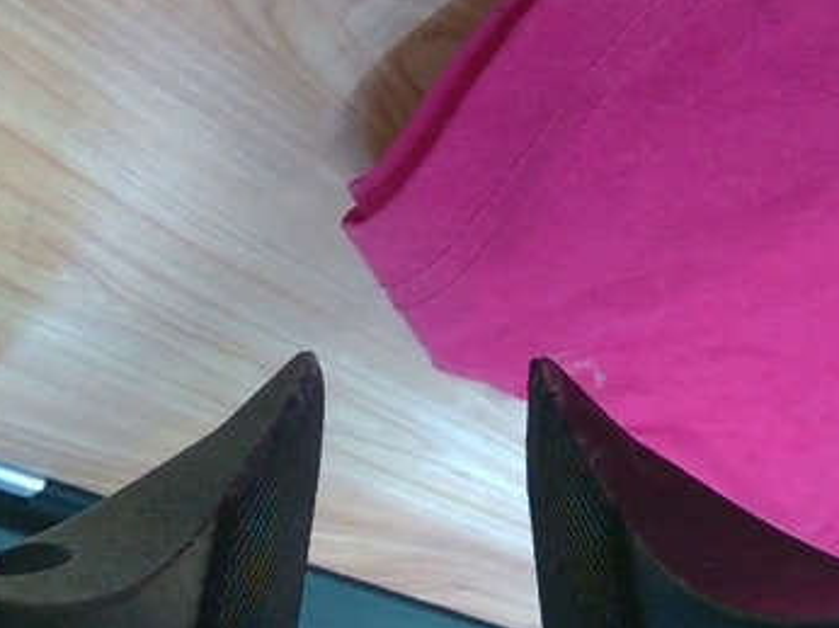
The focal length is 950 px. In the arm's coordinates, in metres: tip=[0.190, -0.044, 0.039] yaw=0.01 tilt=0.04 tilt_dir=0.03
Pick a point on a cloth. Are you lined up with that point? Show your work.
Cloth: pixel (813, 153)
Spot straight below the gripper: (418, 272)
Error right in the image ≈ 0.066 m
Error up in the image ≈ 0.018 m
Image right, in the arm's axes = (cos(yaw), sin(yaw)) = (cos(0.01), sin(0.01)) = (1.000, 0.010)
Image up, in the arm's axes = (-sin(yaw), cos(yaw)) = (-0.010, 1.000)
Move = error right * image right + error up * image up = 0.066 * (1.000, 0.010) + 0.018 * (-0.010, 1.000) = (0.066, 0.019) m
New position = tip + move = (0.190, -0.044) + (0.066, 0.019) = (0.256, -0.025) m
Distance to move = sqrt(0.066^2 + 0.019^2) = 0.069 m
Lined up (within 0.02 m)? 0.069 >= 0.02, so no
